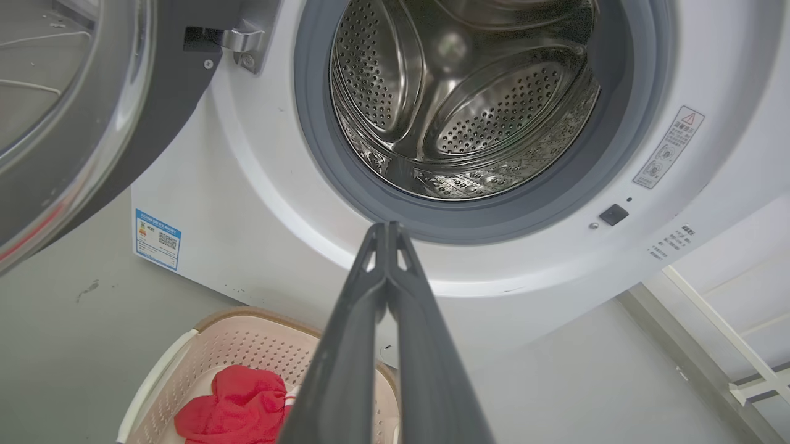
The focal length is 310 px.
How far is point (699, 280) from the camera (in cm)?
154.7
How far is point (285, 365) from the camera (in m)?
0.46
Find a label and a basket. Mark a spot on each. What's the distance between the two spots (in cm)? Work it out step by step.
Label: at (689, 119), depth ≈ 26.9 cm
Basket: at (245, 337), depth ≈ 42.6 cm
Gap in the image plane ≈ 54.5 cm
Depth gap = 42.6 - 26.9 = 15.7 cm
Distance = sqrt(gap in the image plane^2 + depth gap^2) = sqrt(54.5^2 + 15.7^2) = 56.7 cm
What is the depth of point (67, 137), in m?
0.15
